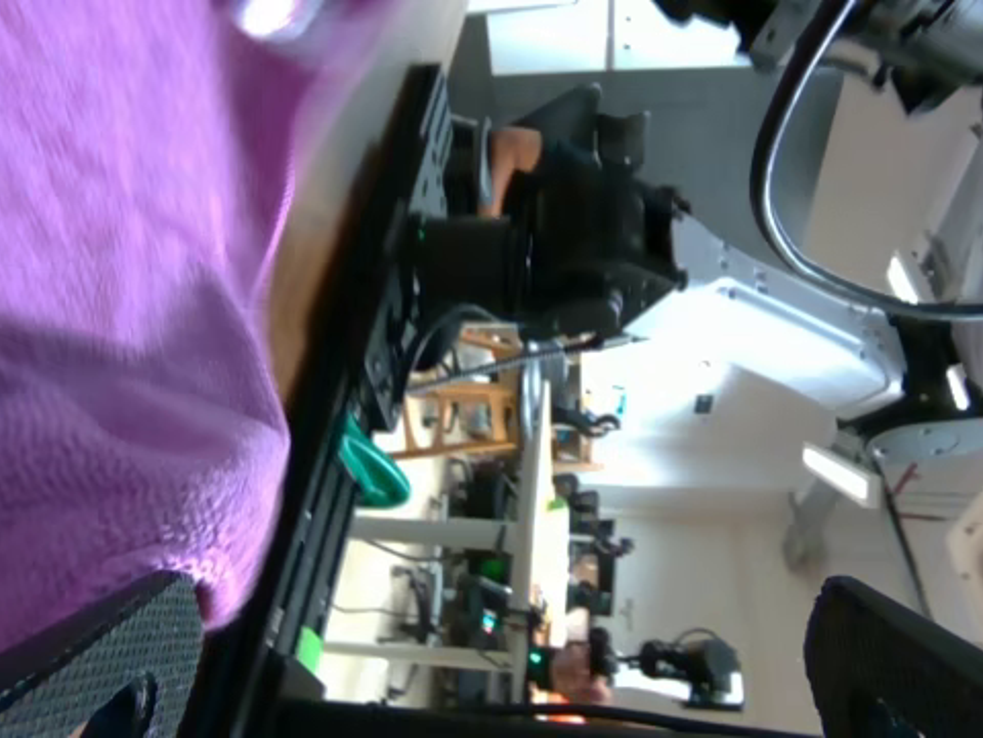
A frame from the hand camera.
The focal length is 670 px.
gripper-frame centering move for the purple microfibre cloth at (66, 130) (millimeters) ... left by 110 and up by 53
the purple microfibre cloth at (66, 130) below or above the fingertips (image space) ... above
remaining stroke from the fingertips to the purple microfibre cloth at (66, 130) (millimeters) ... 108
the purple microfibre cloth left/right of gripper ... left
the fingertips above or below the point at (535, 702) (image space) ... above
